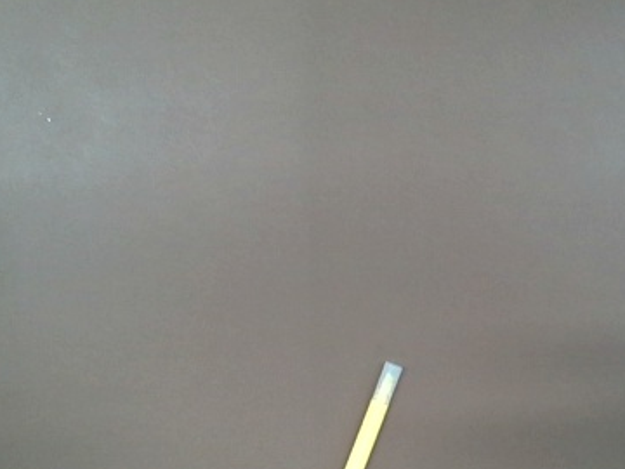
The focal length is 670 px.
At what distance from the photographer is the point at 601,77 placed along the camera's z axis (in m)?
0.552

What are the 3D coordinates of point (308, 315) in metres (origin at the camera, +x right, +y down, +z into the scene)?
(-0.003, 0.069, 0.571)

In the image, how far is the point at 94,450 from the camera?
1.914ft

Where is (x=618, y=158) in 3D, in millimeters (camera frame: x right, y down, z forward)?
(255, -63, 554)

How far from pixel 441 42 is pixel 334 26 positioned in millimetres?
88

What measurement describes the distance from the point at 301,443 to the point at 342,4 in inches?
14.53

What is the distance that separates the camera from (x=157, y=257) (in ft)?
1.885

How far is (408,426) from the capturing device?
57.1 cm

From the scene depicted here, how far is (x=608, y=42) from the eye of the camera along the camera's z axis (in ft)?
1.806

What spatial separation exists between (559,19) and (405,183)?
0.591 feet

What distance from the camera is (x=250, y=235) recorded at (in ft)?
1.871

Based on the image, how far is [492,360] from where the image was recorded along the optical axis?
22.26 inches

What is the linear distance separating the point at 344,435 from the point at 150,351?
0.600 feet

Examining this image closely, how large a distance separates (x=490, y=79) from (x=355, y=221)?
16.0 centimetres

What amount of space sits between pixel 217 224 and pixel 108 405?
18.5 centimetres

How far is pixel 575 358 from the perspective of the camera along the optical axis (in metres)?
0.562

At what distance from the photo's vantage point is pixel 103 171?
1.882ft

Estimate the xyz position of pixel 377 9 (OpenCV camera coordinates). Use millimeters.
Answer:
(53, -180, 558)
